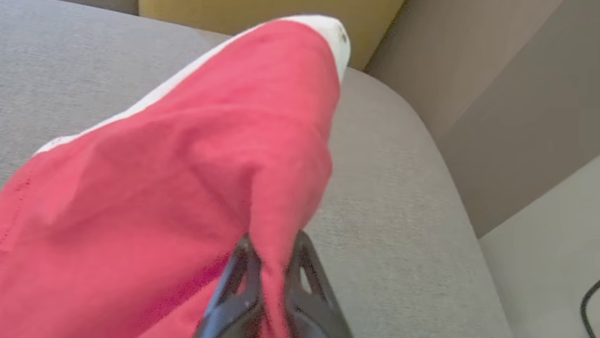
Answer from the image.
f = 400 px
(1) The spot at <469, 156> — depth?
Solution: Approx. 48.3 cm
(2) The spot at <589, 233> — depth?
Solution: Approx. 52.3 cm
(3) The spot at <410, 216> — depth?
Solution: Approx. 30.7 cm
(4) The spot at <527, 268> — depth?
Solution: Approx. 58.9 cm
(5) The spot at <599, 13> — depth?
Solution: Approx. 35.3 cm
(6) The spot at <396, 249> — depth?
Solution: Approx. 27.8 cm
